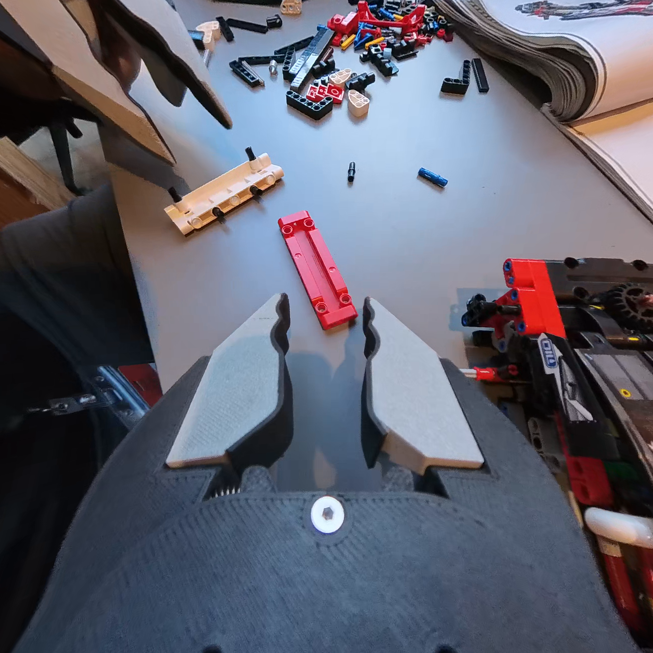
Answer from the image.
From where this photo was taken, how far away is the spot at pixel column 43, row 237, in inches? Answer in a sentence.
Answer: From where the picture was taken, the spot at pixel column 43, row 237 is about 9.9 in away.
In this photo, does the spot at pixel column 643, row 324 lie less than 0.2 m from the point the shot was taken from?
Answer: Yes
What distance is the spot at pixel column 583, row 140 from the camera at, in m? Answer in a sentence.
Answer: From where the picture was taken, the spot at pixel column 583, row 140 is about 0.222 m away.
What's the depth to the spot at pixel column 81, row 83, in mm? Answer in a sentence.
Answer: Relative to the camera, the spot at pixel column 81, row 83 sits at a depth of 148 mm.
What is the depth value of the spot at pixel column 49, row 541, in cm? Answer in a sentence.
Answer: From where the picture was taken, the spot at pixel column 49, row 541 is about 15.2 cm away.
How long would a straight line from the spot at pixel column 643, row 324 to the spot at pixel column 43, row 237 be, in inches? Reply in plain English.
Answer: Straight-line distance, the spot at pixel column 643, row 324 to the spot at pixel column 43, row 237: 16.7 in.
